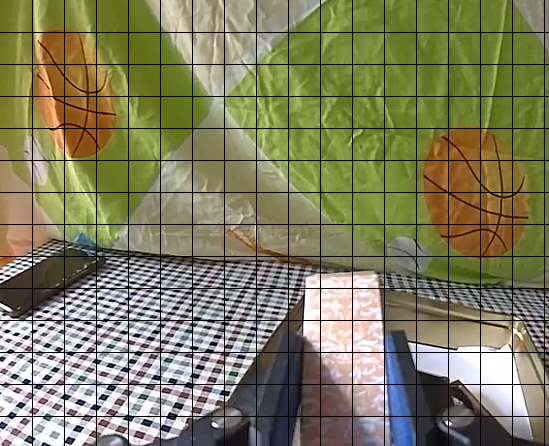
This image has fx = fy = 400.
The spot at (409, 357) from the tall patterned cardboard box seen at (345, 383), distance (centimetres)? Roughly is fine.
roughly 2 centimeters
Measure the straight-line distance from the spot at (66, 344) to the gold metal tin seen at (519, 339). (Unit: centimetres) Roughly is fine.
roughly 39 centimeters
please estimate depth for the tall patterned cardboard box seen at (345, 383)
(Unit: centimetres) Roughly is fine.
roughly 10 centimeters
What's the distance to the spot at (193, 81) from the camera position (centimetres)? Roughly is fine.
roughly 43 centimeters
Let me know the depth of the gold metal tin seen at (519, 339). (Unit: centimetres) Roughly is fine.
roughly 28 centimeters
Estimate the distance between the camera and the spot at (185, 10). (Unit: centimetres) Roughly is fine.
roughly 39 centimeters
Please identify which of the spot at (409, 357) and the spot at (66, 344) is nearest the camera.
the spot at (409, 357)
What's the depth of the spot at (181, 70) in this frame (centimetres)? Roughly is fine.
roughly 43 centimeters
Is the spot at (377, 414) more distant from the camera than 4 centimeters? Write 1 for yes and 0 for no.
1
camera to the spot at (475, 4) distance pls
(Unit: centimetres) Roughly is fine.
roughly 36 centimeters
